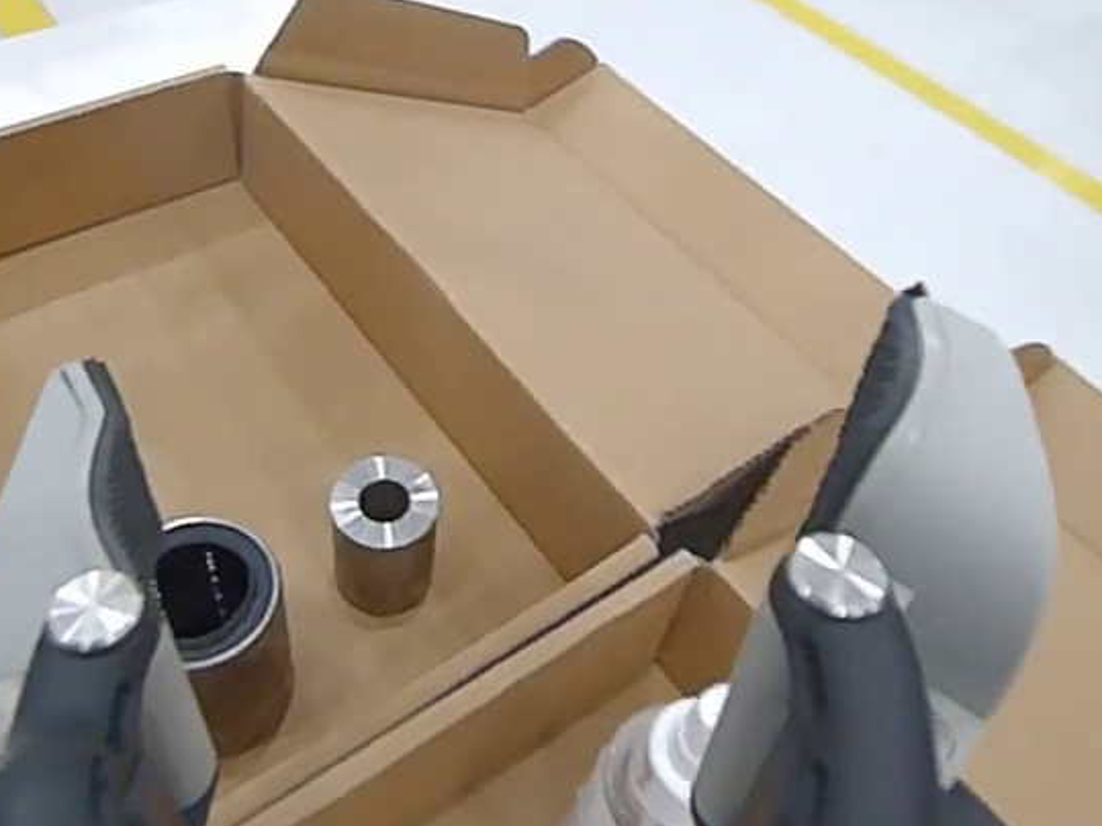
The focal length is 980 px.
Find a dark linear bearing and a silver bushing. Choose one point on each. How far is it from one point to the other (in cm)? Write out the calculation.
Dark linear bearing: at (225, 630), depth ≈ 28.8 cm
Silver bushing: at (387, 534), depth ≈ 33.7 cm
Gap in the image plane ≈ 4.7 cm
Depth gap = 33.7 − 28.8 = 4.9 cm
Total distance = √(gap in the image plane² + depth gap²) = √(4.7² + 4.9²) = 6.8 cm
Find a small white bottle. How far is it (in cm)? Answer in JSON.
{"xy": [636, 824], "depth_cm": 24.2}
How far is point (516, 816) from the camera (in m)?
0.326
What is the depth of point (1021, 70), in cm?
197.9
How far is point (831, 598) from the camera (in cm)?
8.7
